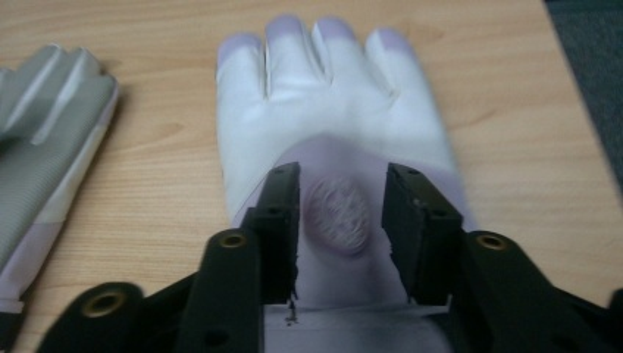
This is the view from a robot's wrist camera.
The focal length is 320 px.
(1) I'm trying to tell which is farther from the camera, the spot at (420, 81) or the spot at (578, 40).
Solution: the spot at (578, 40)
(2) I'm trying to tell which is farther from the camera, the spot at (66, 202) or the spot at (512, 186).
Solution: the spot at (66, 202)
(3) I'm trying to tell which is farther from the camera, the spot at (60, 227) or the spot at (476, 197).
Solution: the spot at (60, 227)
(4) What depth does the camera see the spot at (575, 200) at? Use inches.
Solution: 6 inches
